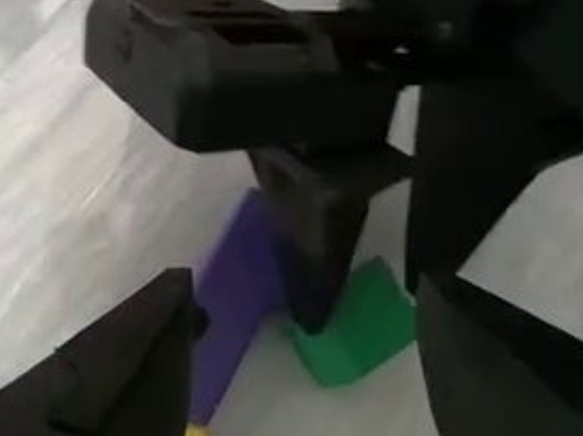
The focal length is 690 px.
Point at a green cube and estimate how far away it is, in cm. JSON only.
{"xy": [356, 326], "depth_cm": 22.3}
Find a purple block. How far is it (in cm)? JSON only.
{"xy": [228, 326], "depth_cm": 22.5}
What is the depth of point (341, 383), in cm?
22.9
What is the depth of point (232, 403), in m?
0.233
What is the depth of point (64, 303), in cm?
22.7
